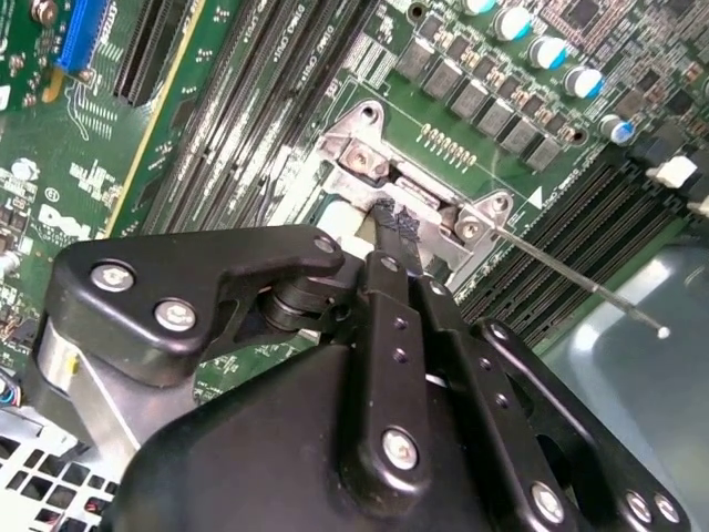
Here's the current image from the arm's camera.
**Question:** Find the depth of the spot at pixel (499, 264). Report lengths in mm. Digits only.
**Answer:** 168

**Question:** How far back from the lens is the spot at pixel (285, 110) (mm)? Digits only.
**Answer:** 141

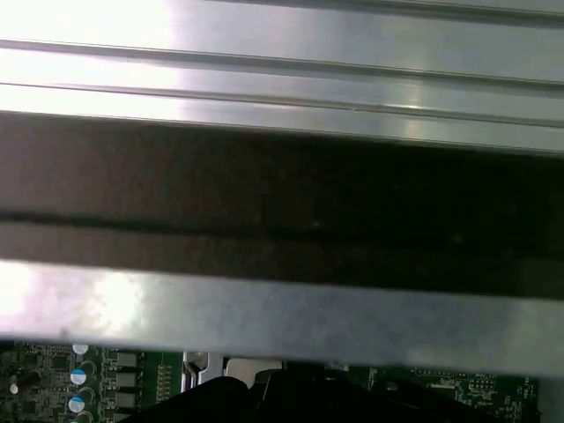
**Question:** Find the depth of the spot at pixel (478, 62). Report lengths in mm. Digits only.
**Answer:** 197

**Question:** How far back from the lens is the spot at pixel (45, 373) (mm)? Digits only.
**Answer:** 177

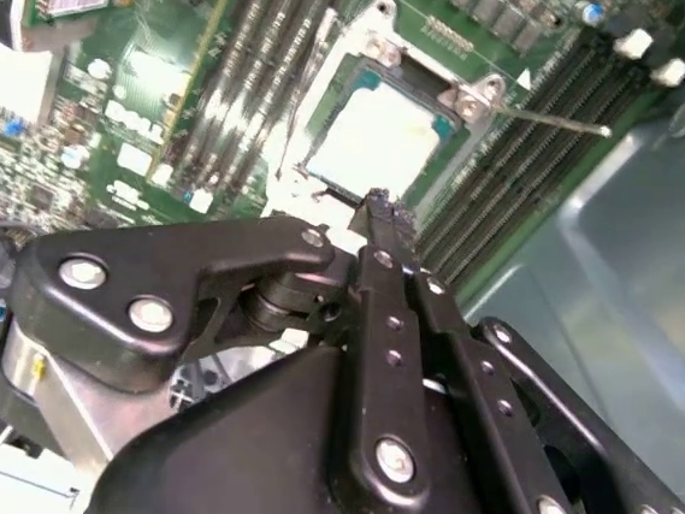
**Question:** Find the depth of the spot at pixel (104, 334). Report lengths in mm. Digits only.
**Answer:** 63

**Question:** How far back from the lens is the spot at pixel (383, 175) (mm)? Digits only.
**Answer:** 218

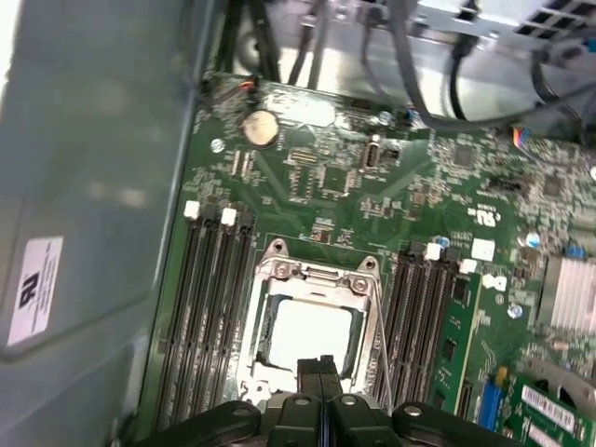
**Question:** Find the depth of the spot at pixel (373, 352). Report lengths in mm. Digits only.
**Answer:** 218

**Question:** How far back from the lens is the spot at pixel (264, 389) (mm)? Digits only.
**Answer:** 213

